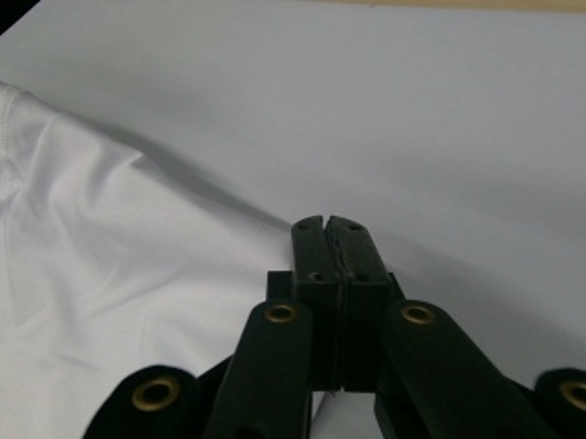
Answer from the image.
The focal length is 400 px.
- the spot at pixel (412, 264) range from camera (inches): 5.2
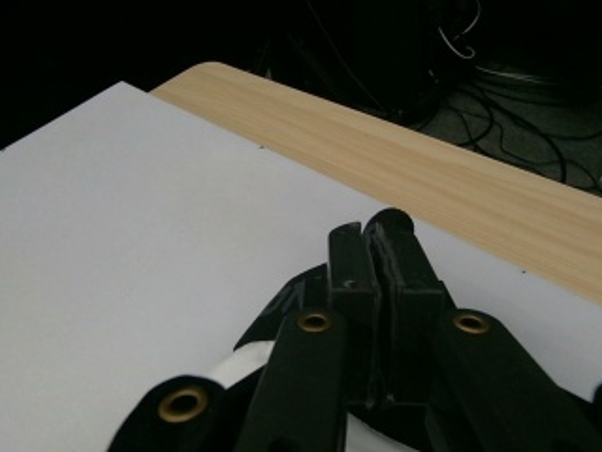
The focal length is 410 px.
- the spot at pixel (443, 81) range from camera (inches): 52.2
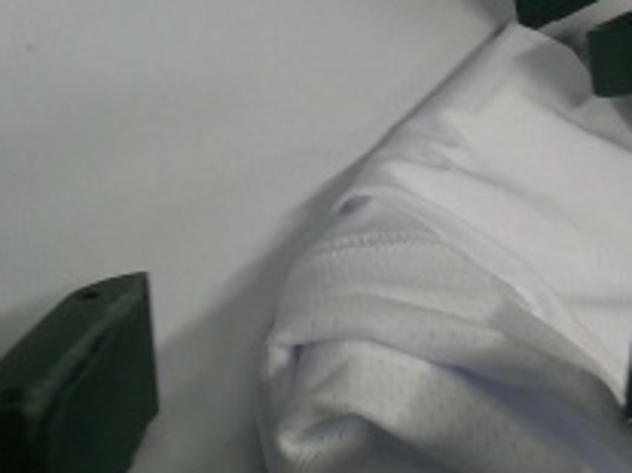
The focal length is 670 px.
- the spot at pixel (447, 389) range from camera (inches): 4.0
